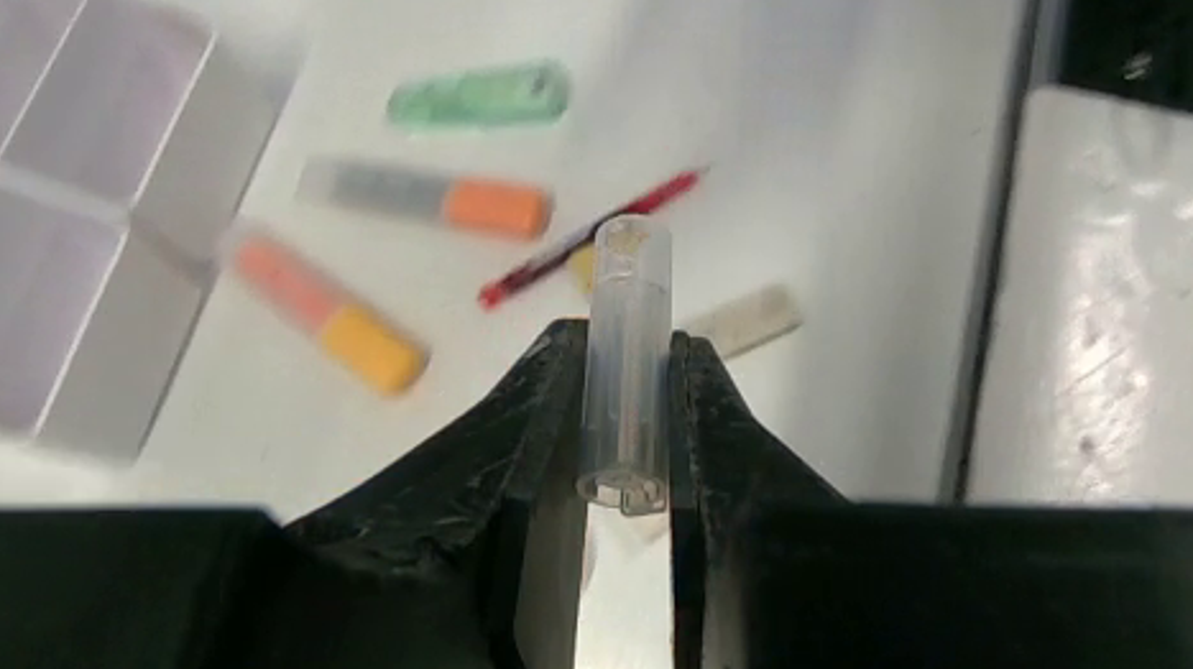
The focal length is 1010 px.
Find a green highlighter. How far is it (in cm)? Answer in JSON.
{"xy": [501, 93], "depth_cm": 48.4}
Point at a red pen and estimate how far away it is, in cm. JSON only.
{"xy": [535, 269], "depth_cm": 45.3}
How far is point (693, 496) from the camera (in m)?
0.08
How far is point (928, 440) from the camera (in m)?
0.42
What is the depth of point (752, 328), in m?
0.44
